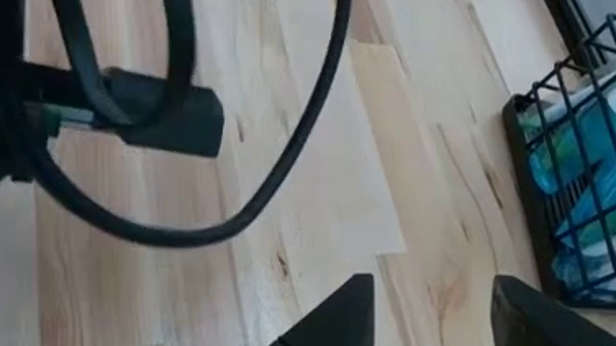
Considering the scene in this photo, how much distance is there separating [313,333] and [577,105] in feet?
0.959

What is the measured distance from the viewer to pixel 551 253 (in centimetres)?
31.3

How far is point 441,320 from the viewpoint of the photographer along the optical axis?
278mm

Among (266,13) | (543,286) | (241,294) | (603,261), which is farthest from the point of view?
(266,13)

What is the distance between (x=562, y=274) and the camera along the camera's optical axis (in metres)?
0.297

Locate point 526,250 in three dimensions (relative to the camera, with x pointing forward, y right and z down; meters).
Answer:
(0.323, 0.140, 0.049)

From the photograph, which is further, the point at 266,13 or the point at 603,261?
the point at 266,13

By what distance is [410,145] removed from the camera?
0.331 metres

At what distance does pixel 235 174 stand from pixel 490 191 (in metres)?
0.166

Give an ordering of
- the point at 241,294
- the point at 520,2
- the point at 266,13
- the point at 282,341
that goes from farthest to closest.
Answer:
the point at 520,2, the point at 266,13, the point at 241,294, the point at 282,341

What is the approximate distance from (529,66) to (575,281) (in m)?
0.200

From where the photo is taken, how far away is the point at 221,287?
24.8 centimetres

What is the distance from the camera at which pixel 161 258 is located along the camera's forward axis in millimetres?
246

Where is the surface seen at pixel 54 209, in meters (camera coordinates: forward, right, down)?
(0.243, -0.106, 0.016)

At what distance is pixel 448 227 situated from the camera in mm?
310

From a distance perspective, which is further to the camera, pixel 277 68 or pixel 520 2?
pixel 520 2

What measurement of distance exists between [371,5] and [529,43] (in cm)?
15.3

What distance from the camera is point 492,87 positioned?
15.31 inches

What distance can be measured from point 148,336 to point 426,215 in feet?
0.539

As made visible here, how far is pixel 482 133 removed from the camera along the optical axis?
36.0 cm

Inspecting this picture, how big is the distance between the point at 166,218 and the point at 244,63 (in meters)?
0.108

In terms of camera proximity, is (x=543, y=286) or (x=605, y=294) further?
(x=543, y=286)

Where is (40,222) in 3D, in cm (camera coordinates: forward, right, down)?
(23.8, -11.0, 2.1)
